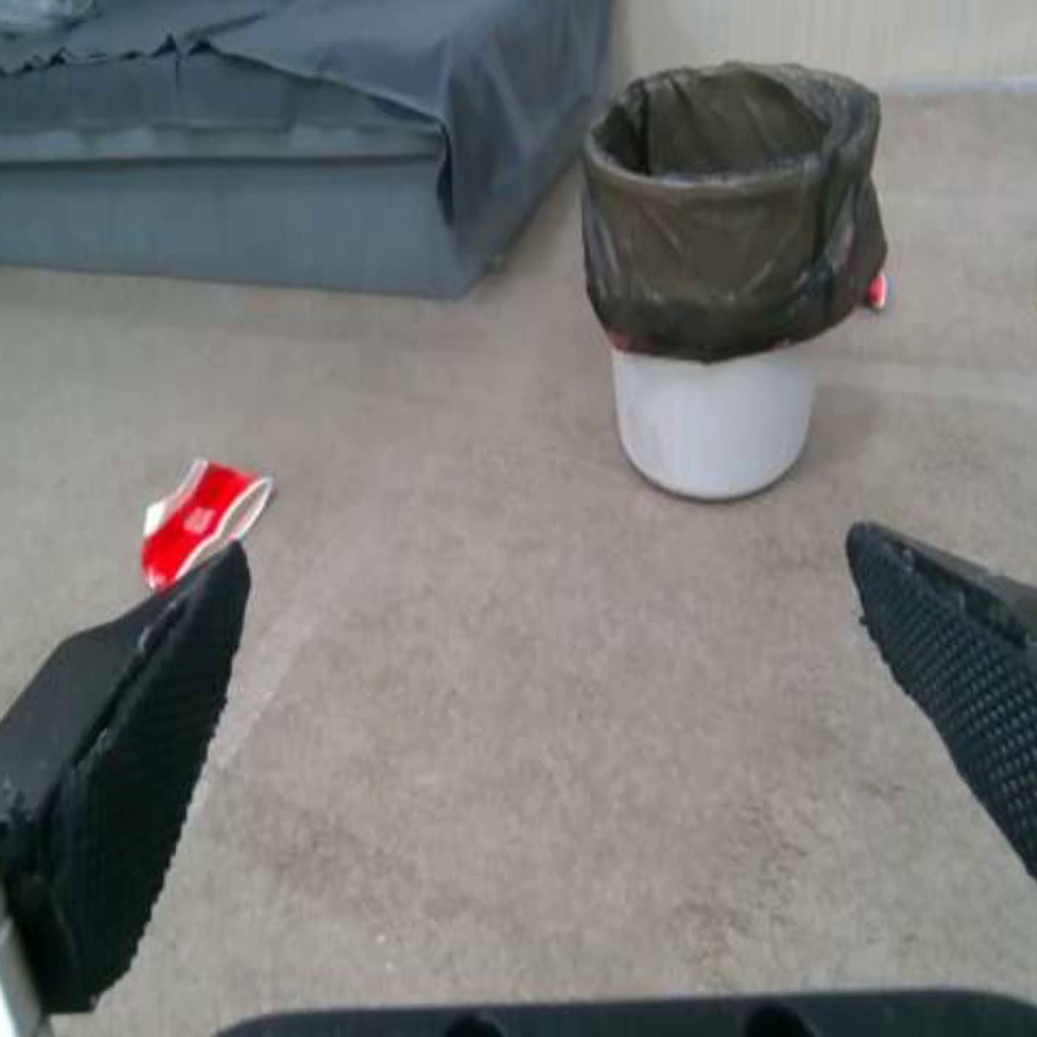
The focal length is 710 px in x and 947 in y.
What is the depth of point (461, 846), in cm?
52.0
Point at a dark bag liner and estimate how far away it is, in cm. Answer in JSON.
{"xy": [733, 239], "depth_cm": 56.4}
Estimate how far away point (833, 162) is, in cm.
54.4
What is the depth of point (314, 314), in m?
1.102
